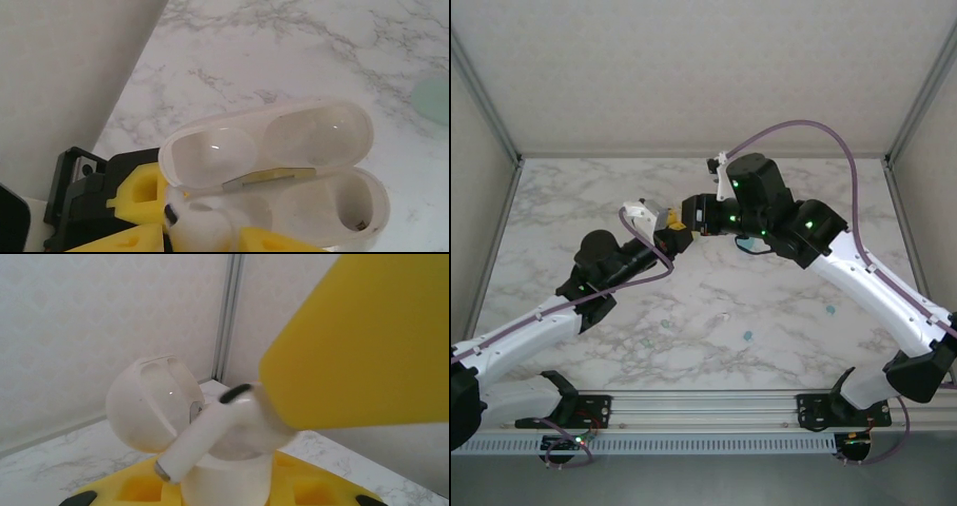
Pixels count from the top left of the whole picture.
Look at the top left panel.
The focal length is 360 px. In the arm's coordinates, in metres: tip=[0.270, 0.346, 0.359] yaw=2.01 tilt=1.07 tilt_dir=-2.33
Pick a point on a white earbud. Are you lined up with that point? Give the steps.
White earbud: pixel (197, 229)
Going straight down, the gripper lands at: (200, 240)
Offset right in the picture ≈ 0.005 m
Offset up in the picture ≈ 0.002 m
Picture right, in the arm's axes = (cos(yaw), sin(yaw)) = (cos(2.01), sin(2.01)) = (-0.425, 0.905)
Picture up, in the arm's axes = (-sin(yaw), cos(yaw)) = (-0.905, -0.425)
Move = offset right · picture right + offset up · picture up = 0.005 · (-0.425, 0.905) + 0.002 · (-0.905, -0.425) = (-0.004, 0.004) m
Goal = tip + move = (0.270, 0.346) + (-0.004, 0.004) = (0.266, 0.350) m
Length of the move = √((-0.004)² + 0.004²) = 0.006 m
Lined up (within 0.02 m)? 0.006 < 0.02, so yes
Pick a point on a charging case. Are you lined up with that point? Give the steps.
Charging case: pixel (299, 184)
Going straight down, the gripper lands at: (200, 240)
Offset right in the picture ≈ 0.022 m
Offset up in the picture ≈ 0.016 m
Picture right, in the arm's axes = (cos(yaw), sin(yaw)) = (cos(2.01), sin(2.01)) = (-0.425, 0.905)
Picture up, in the arm's axes = (-sin(yaw), cos(yaw)) = (-0.905, -0.425)
Move = offset right · picture right + offset up · picture up = 0.022 · (-0.425, 0.905) + 0.016 · (-0.905, -0.425) = (-0.024, 0.013) m
Goal = tip + move = (0.270, 0.346) + (-0.024, 0.013) = (0.246, 0.359) m
Length of the move = √((-0.024)² + 0.013²) = 0.027 m
Lined up (within 0.02 m)? 0.027 ≥ 0.02, so no
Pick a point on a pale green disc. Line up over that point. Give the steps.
Pale green disc: pixel (446, 101)
Going straight down, the gripper lands at: (200, 240)
Offset right in the picture ≈ 0.087 m
Offset up in the picture ≈ 0.173 m
Picture right, in the arm's axes = (cos(yaw), sin(yaw)) = (cos(2.01), sin(2.01)) = (-0.425, 0.905)
Picture up, in the arm's axes = (-sin(yaw), cos(yaw)) = (-0.905, -0.425)
Move = offset right · picture right + offset up · picture up = 0.087 · (-0.425, 0.905) + 0.173 · (-0.905, -0.425) = (-0.194, 0.005) m
Goal = tip + move = (0.270, 0.346) + (-0.194, 0.005) = (0.076, 0.351) m
Length of the move = √((-0.194)² + 0.005²) = 0.194 m
Lined up to begin with (within 0.02 m)? 0.194 ≥ 0.02, so no
